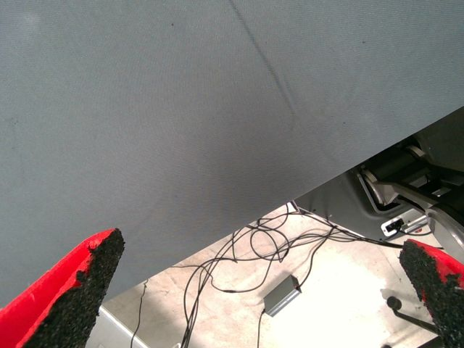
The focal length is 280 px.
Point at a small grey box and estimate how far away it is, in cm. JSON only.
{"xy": [280, 294], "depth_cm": 141.1}
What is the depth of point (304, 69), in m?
0.218
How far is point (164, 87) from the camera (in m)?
0.219
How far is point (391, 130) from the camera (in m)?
0.239
